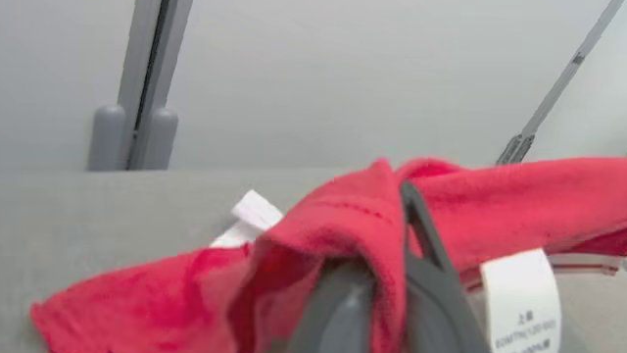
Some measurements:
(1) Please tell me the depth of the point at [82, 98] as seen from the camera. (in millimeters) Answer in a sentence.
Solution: The point at [82, 98] appears at a camera distance of 679 mm.
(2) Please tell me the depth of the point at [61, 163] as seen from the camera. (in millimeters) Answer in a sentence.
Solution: The point at [61, 163] appears at a camera distance of 718 mm.
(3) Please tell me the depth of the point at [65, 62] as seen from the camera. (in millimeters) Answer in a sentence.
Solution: The point at [65, 62] appears at a camera distance of 639 mm.
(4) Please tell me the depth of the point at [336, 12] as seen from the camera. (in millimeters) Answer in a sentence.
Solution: The point at [336, 12] appears at a camera distance of 759 mm.
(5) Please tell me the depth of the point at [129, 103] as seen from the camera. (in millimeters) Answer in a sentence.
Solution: The point at [129, 103] appears at a camera distance of 715 mm.
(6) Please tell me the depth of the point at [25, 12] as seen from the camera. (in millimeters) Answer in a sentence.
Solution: The point at [25, 12] appears at a camera distance of 585 mm.
